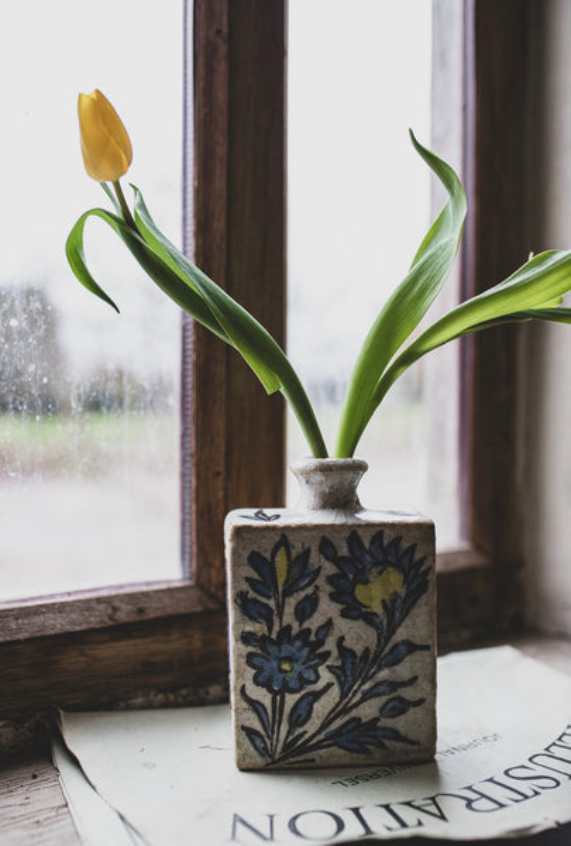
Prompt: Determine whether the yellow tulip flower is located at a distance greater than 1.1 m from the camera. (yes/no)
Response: no

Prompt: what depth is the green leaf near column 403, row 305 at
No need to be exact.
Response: 0.61 m

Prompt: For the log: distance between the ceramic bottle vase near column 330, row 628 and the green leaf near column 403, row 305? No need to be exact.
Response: 0.18 m

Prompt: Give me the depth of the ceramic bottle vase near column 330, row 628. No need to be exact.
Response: 0.59 m

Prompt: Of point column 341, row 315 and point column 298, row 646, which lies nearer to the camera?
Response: point column 298, row 646

